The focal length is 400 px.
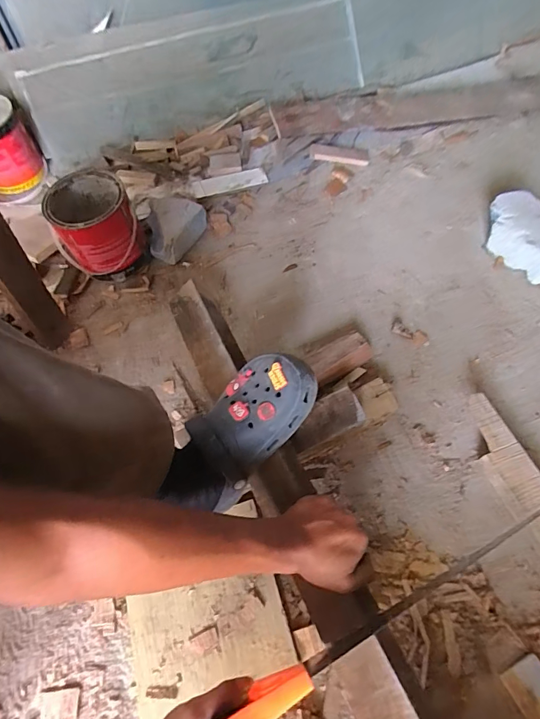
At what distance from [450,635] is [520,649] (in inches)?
3.52

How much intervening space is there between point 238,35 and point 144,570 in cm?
124.0

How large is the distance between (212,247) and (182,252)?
0.227ft

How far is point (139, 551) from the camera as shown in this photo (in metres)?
0.30

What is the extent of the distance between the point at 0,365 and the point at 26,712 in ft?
1.69

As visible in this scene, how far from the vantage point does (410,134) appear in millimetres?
1045

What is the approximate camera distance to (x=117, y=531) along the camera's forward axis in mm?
295

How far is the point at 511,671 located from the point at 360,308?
23.28 inches

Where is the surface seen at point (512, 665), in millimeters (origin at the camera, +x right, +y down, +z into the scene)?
(310, 392, 509)

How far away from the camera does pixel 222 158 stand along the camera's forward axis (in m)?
1.01

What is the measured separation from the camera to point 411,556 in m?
0.58

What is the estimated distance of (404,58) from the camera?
3.892ft

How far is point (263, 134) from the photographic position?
105.8 cm

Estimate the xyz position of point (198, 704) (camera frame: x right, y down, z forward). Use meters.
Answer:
(-0.065, 0.315, 0.364)

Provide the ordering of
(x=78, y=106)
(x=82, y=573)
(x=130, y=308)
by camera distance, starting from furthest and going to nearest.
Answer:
(x=78, y=106), (x=130, y=308), (x=82, y=573)

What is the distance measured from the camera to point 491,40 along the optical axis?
46.77 inches

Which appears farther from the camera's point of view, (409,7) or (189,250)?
(409,7)

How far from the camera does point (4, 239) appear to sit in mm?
600

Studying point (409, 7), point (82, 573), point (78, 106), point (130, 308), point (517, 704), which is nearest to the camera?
point (82, 573)

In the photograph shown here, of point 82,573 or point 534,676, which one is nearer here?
point 82,573

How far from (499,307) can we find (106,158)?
96.7 cm

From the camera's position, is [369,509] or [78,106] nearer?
[369,509]

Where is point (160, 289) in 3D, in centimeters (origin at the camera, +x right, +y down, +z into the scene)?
(-22.9, -14.6, 82.9)
